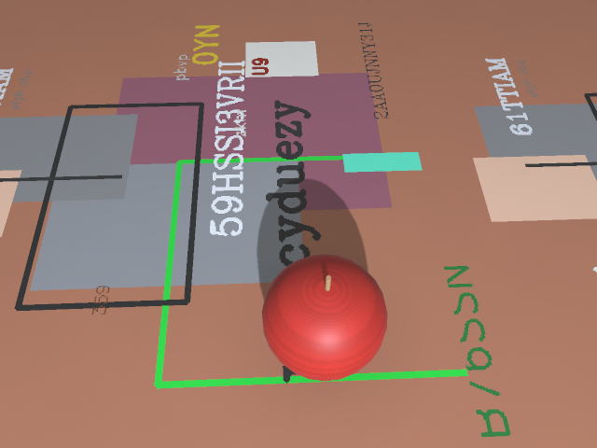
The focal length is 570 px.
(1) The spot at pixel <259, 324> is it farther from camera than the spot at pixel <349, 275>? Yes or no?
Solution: Yes
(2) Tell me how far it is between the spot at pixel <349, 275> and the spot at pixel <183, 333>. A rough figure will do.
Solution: 4 inches
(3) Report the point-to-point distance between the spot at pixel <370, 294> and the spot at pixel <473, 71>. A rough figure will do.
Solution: 10 inches
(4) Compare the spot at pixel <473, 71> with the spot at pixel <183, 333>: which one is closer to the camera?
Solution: The spot at pixel <183, 333>
